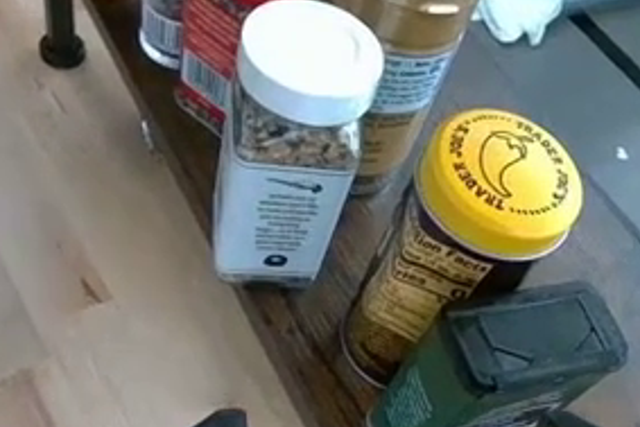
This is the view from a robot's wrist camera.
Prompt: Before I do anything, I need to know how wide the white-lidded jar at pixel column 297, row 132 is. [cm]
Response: 4.1 cm

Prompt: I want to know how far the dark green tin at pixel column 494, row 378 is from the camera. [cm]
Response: 20.7 cm

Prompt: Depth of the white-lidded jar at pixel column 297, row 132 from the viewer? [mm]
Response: 227 mm

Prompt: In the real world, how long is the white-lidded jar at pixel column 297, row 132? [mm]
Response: 105 mm

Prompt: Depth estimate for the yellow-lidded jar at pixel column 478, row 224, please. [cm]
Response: 20.7 cm

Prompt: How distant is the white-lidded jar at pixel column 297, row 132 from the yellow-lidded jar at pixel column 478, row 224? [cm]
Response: 6.4 cm

